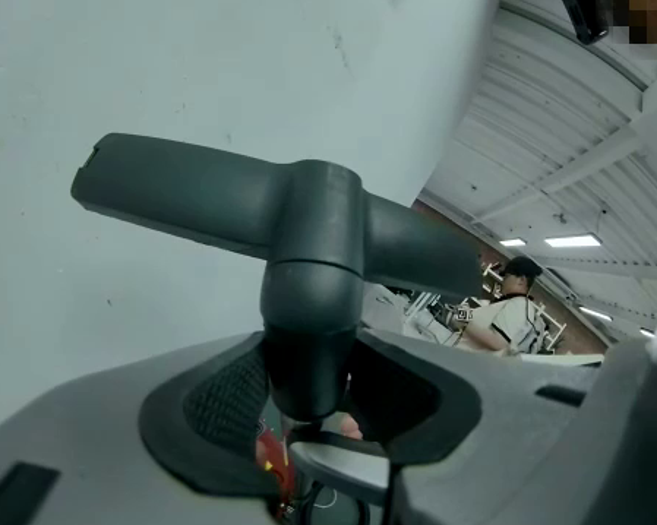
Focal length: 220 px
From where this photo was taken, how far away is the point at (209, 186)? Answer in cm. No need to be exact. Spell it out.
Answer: Seven centimetres.
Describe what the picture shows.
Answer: A dark T-shaped part sits in front of a pale surface, with a grey casing below it and a person in a dark cap in the background under a white ceiling with lights.
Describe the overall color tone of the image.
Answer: Cool, slightly greenish
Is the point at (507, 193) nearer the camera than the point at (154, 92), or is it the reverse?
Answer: The point at (154, 92).
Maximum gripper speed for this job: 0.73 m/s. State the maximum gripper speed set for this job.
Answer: 0.73 m/s
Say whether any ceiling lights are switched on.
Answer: Yes
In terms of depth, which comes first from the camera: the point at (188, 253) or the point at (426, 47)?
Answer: The point at (188, 253).
